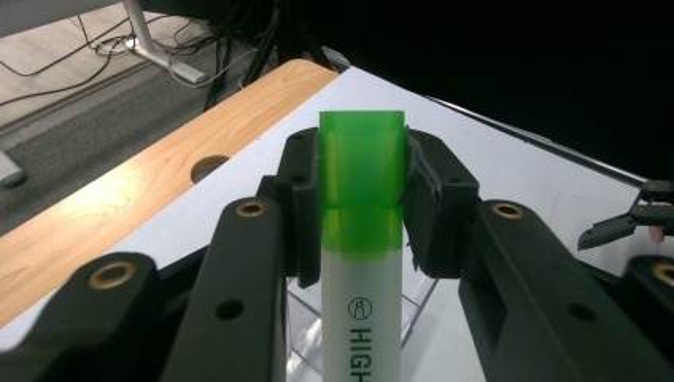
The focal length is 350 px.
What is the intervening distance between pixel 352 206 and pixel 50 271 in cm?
31.2

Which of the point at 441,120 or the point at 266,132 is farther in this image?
the point at 441,120

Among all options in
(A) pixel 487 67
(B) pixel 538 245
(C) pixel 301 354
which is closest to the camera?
(B) pixel 538 245

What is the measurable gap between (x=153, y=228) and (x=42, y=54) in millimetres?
1833

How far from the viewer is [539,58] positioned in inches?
38.94

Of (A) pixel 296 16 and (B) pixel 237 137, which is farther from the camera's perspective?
(A) pixel 296 16

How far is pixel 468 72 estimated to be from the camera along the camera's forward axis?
1.11m

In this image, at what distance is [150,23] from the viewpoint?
5.920 ft

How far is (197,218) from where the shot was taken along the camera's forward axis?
1.005ft

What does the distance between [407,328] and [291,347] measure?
0.09m

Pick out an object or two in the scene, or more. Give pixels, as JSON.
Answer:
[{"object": "highlighter", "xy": [361, 239]}]

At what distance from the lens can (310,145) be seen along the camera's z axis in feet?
0.32

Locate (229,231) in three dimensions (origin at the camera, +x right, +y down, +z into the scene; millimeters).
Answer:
(-22, 8, 70)

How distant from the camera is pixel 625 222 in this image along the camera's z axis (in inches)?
10.28

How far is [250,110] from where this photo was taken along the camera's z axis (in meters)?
0.44

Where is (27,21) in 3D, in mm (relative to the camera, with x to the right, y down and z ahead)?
(-1005, -551, 1116)

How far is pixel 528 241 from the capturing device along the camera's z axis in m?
0.07
